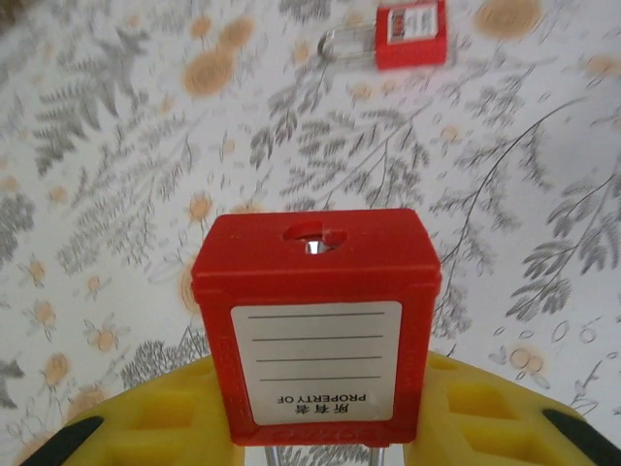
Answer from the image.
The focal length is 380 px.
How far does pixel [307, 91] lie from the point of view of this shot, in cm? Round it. The depth is 27 centimetres.
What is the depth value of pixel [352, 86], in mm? Close to 260 millimetres.
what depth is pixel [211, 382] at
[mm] The depth is 76 millimetres.
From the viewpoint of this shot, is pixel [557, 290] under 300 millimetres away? Yes.
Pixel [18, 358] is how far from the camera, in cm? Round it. Maybe 25 centimetres.
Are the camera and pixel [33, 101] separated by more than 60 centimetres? No.
